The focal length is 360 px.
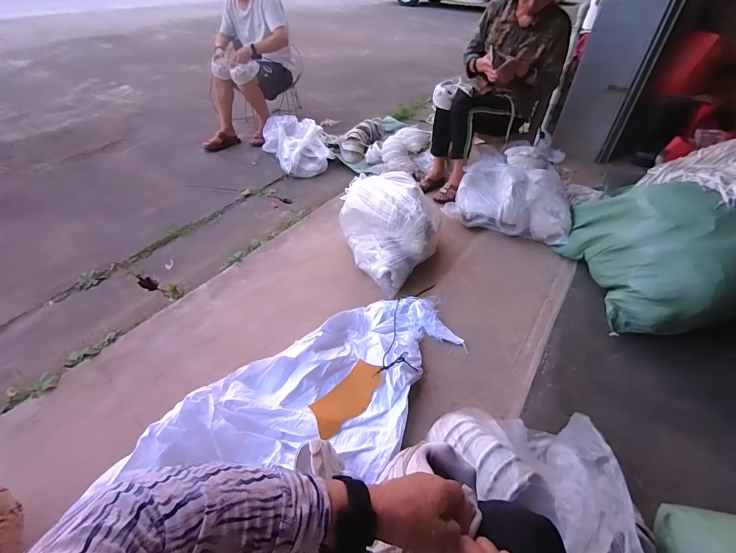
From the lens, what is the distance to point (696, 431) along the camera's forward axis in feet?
3.409

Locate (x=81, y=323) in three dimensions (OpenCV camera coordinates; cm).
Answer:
(-107.5, 17.6, 135.4)

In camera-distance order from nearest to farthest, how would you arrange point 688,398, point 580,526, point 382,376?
point 580,526 < point 382,376 < point 688,398

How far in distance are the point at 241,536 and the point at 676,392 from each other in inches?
55.27

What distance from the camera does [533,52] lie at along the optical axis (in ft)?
5.670

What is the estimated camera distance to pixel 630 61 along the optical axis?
2.020 metres

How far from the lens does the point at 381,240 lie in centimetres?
140.4

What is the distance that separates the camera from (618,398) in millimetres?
1138

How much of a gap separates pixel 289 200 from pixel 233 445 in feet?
4.915

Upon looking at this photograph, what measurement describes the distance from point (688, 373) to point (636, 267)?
386 mm

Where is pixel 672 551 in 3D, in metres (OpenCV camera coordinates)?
(0.568, 0.512, 0.672)

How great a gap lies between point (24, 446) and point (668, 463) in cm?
167.6

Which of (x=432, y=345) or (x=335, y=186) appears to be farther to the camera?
(x=335, y=186)

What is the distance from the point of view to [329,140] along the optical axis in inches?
104.62

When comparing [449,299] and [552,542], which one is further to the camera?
[449,299]

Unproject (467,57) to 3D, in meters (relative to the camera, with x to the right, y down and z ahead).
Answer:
(0.523, -1.146, 1.890)

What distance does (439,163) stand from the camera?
2.058m

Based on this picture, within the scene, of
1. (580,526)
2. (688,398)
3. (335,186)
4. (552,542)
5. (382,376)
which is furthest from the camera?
(335,186)

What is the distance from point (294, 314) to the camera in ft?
4.531

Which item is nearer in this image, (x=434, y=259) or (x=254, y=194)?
(x=434, y=259)

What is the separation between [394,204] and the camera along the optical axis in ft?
4.518

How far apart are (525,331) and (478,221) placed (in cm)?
64.1

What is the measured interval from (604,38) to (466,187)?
126.3cm
